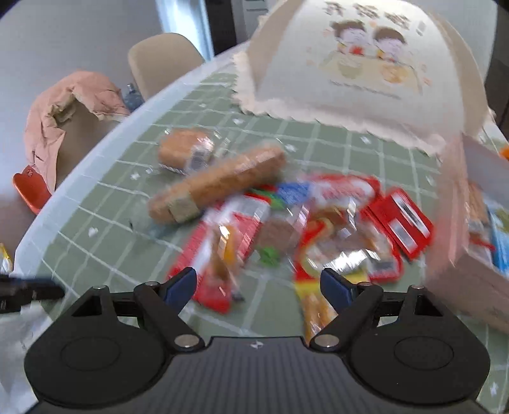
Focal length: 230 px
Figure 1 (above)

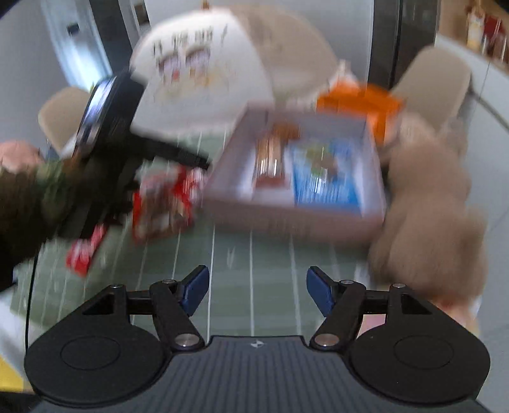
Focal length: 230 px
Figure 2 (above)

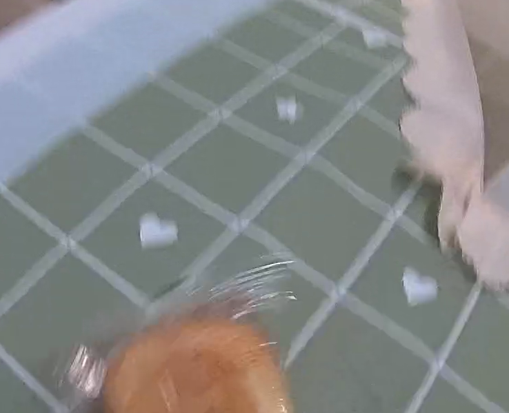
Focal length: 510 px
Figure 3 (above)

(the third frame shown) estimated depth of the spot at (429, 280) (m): 0.205
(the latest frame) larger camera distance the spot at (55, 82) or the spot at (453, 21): spot at (453, 21)
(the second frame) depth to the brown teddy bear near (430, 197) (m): 0.188
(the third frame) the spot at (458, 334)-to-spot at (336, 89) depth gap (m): 0.083
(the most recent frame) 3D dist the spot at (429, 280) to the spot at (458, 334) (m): 0.026
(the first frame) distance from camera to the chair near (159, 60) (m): 0.796
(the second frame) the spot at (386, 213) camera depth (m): 0.221
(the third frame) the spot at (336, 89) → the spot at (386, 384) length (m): 0.162
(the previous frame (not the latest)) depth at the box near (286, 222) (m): 0.256
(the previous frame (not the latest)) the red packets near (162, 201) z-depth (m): 0.320
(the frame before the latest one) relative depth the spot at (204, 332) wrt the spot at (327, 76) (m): -0.340
